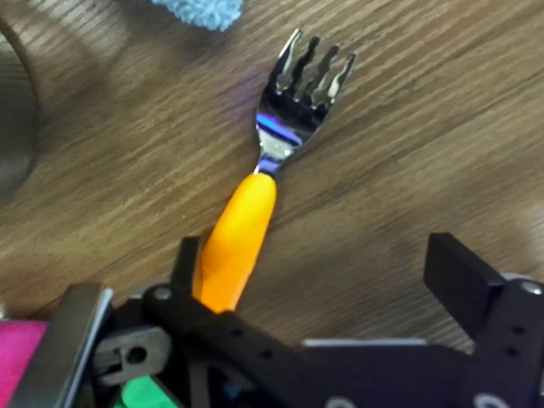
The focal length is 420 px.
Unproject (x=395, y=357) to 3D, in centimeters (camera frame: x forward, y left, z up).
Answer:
(9.4, -2.7, -3.4)

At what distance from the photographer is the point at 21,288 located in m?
0.183

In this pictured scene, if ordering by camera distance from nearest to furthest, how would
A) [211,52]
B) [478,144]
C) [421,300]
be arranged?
[211,52], [478,144], [421,300]

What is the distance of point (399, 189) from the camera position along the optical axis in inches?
7.17

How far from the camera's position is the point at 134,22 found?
15.2 cm

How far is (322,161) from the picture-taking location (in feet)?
0.575

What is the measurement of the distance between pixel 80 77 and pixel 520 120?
176 millimetres

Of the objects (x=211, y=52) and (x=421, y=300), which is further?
(x=421, y=300)

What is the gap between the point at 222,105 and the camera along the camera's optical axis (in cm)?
16.5

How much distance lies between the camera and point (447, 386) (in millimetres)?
86

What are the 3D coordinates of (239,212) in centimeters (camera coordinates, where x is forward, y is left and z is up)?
(16.7, 1.3, -0.4)

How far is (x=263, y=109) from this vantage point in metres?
0.161

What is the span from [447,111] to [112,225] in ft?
0.484

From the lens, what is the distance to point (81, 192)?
171 millimetres

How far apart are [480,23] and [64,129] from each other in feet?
0.545

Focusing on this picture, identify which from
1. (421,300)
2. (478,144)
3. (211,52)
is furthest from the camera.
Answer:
(421,300)

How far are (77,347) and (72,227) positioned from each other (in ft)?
0.323

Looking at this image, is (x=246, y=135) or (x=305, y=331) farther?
(x=305, y=331)

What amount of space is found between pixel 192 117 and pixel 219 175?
2.7 cm

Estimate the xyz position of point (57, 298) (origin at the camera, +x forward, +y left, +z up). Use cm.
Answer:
(18.6, 9.9, -4.3)

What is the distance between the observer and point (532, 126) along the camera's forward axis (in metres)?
0.177
